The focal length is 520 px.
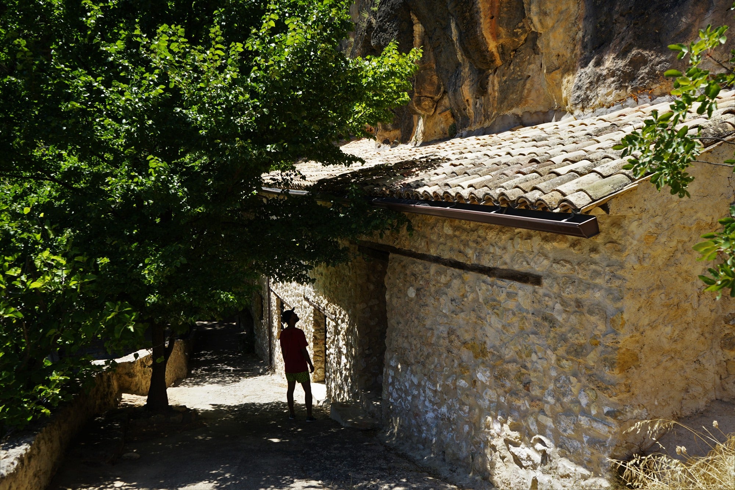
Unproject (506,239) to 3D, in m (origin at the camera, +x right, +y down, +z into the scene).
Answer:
(1.17, -0.05, 4.40)

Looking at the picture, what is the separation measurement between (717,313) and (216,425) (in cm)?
610

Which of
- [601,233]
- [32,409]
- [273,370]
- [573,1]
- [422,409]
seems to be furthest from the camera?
[273,370]

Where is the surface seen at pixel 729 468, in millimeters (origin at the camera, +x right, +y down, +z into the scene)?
(1917, 1184, 2771)

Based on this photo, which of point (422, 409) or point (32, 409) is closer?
point (32, 409)

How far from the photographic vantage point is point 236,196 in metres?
5.72

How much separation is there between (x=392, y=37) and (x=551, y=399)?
9.57m

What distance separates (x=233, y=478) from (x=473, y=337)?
2.69m

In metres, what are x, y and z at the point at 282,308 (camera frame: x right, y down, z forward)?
(-1.92, 1.44, 11.84)

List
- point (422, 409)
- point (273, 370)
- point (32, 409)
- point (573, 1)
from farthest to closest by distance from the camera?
point (273, 370)
point (573, 1)
point (422, 409)
point (32, 409)

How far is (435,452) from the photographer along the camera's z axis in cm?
537

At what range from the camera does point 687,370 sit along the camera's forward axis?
12.8ft

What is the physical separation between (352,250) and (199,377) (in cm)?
757

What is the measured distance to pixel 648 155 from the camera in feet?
8.96

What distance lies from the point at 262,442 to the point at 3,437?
110 inches

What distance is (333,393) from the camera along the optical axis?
869 centimetres

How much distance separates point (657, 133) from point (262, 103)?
352 centimetres

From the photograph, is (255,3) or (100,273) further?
(255,3)

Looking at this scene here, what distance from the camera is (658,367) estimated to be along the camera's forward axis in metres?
3.77

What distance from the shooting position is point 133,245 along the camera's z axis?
16.1 feet

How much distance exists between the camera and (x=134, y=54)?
5578 millimetres

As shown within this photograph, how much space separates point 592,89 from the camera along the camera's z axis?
6680 millimetres
